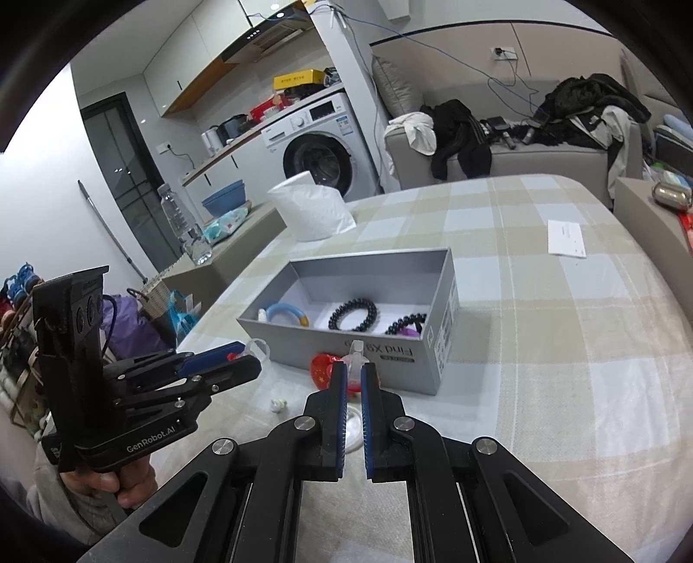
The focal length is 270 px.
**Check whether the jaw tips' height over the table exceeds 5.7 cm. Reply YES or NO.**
YES

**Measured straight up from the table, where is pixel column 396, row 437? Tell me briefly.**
Its height is 9.8 cm.

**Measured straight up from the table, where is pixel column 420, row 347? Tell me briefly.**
Its height is 5.7 cm.

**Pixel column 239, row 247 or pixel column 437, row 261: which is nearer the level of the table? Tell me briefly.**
Pixel column 239, row 247 is lower.

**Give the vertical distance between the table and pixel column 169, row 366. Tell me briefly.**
It's 9.0 cm up.

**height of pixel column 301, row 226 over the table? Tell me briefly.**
Its height is 3.4 cm.

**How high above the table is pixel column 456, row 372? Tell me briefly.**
It's 0.0 cm up.

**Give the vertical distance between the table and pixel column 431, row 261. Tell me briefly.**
Its height is 5.2 cm.

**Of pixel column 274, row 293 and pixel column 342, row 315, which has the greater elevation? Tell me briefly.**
Pixel column 274, row 293 is higher.

